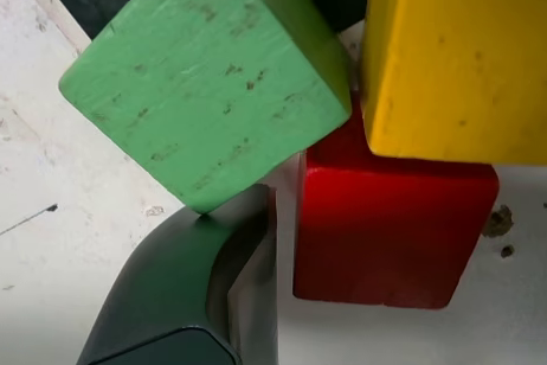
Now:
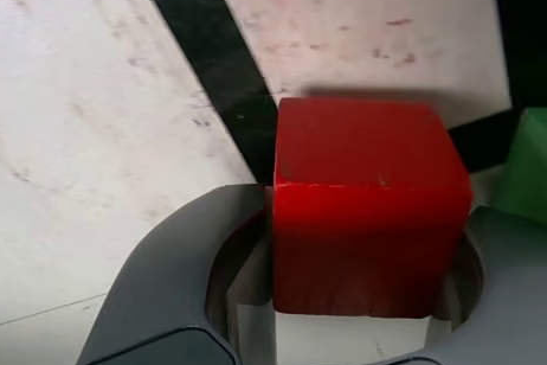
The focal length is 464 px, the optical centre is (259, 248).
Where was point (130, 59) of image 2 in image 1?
out of view
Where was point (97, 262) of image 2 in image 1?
out of view
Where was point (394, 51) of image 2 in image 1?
out of view
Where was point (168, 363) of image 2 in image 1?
on the gripper
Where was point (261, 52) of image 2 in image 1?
out of view
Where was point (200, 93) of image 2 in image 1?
out of view
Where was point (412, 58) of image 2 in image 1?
out of view
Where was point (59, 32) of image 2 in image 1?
out of view
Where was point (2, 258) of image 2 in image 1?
out of view
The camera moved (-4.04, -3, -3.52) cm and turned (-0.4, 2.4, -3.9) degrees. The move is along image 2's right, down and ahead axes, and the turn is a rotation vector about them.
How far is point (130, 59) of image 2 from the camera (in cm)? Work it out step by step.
Same point in image 1: out of view, so can't triangulate
Depth ≈ 12.7 cm
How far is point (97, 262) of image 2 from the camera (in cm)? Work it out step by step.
Same point in image 1: out of view, so can't triangulate
Depth ≈ 18.6 cm
